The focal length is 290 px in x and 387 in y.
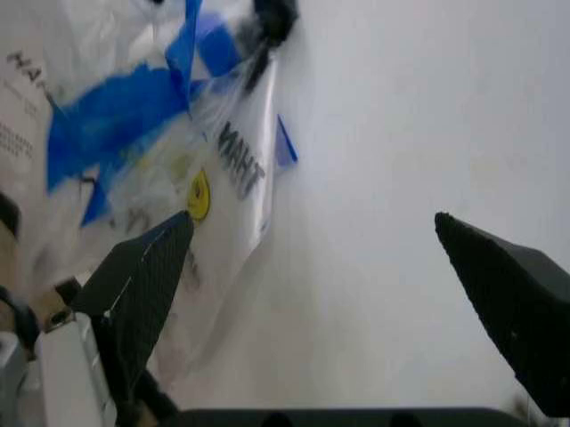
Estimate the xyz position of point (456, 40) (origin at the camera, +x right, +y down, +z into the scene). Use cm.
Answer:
(21.7, -16.4, 35.3)

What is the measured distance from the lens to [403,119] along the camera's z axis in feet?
1.255

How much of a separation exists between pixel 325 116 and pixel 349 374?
0.991 ft

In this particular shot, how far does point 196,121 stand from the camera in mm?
445

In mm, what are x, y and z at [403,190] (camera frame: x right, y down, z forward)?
(167, -27, 395)

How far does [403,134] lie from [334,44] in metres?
0.131

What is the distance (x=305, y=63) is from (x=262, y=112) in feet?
0.294

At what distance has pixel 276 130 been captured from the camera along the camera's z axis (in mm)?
420

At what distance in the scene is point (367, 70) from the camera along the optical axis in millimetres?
387

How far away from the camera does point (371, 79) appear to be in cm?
38.7

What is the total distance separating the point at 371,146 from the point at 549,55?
20.8 cm

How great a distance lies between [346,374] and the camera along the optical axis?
1.496 feet

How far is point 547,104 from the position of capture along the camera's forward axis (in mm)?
336

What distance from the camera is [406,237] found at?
0.402m

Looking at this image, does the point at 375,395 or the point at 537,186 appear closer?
the point at 537,186

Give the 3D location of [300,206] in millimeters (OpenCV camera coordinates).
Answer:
(29, -12, 440)

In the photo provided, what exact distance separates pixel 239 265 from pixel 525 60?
1.274 ft

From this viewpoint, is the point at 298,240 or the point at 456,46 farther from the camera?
the point at 298,240

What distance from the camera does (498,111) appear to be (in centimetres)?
35.0

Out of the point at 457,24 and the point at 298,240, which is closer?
the point at 457,24

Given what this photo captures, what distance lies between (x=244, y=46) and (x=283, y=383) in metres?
0.405
